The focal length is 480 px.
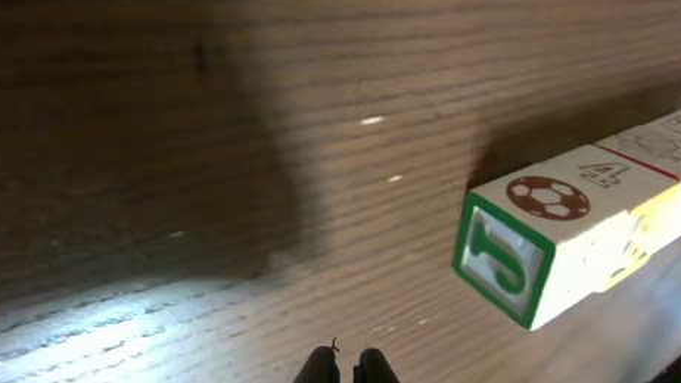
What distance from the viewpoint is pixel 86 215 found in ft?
0.247

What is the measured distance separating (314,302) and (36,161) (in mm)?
68

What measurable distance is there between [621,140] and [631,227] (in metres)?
0.043

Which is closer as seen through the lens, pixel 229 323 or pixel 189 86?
pixel 189 86

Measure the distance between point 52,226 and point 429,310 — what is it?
0.108 meters

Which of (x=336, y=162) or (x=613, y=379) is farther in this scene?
(x=613, y=379)

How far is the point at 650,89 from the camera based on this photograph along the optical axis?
0.546ft

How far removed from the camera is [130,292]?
86 millimetres

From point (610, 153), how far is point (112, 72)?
142 millimetres

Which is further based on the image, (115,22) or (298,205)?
(298,205)

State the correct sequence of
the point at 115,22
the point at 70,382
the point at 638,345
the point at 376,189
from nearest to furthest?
the point at 115,22
the point at 70,382
the point at 376,189
the point at 638,345

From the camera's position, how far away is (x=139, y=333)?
91 millimetres

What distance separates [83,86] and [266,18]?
29 mm

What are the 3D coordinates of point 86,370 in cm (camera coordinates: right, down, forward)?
(-4.7, 3.3, 8.8)

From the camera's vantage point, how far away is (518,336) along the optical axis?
0.652 ft

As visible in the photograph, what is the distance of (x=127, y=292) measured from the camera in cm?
8.5

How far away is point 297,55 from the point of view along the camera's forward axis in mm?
84

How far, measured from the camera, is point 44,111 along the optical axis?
66 millimetres

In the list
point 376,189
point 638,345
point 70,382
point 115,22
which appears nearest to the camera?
point 115,22

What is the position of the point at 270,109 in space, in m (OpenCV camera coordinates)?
(-0.012, -0.014, 0.086)

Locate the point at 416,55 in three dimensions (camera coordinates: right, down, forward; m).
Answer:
(0.016, -0.028, 0.099)

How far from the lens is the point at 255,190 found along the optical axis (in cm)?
9.2
